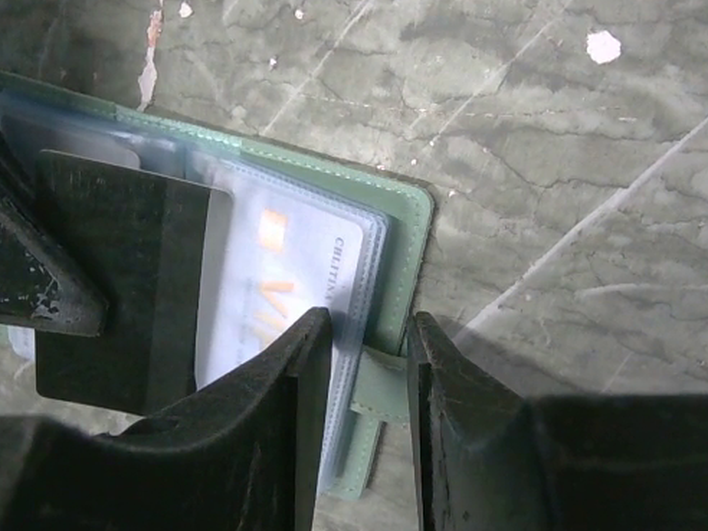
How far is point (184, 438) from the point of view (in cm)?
7.0

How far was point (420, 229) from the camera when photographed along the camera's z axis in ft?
0.494

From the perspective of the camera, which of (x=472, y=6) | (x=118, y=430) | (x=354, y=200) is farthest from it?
(x=118, y=430)

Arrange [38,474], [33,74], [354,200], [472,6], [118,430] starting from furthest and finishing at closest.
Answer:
1. [118,430]
2. [33,74]
3. [354,200]
4. [472,6]
5. [38,474]

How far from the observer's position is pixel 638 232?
129 mm

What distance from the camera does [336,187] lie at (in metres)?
0.157

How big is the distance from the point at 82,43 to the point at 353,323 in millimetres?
120

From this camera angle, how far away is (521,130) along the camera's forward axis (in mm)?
133

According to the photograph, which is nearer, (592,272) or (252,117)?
(592,272)

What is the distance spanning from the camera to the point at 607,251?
0.133 m

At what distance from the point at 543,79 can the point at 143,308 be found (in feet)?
0.430

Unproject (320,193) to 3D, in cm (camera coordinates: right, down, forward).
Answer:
(-0.9, -2.0, 15.5)

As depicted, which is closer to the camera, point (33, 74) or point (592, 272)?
point (592, 272)

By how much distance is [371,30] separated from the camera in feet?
0.460

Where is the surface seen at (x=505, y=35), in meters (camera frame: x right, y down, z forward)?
(0.035, -0.054, 0.128)

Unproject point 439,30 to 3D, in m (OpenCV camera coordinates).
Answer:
(0.021, -0.056, 0.134)

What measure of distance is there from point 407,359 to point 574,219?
0.056 m

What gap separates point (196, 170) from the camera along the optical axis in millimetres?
170

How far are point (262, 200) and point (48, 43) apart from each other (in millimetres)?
91

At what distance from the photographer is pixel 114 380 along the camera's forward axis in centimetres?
18.6

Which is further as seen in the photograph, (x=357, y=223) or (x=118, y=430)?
(x=118, y=430)

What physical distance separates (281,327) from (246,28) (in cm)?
8.4
